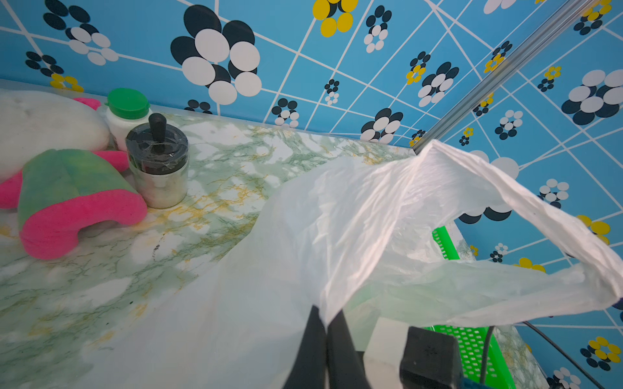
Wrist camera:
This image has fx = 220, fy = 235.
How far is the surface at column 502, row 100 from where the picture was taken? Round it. 26 inches
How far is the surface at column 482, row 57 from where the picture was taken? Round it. 24 inches
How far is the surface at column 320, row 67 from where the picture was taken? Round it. 19 inches
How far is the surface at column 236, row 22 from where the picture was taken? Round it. 15 inches
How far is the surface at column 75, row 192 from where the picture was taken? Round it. 9 inches
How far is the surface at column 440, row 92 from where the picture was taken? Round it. 27 inches
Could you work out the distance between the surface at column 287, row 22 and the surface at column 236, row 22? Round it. 4 inches
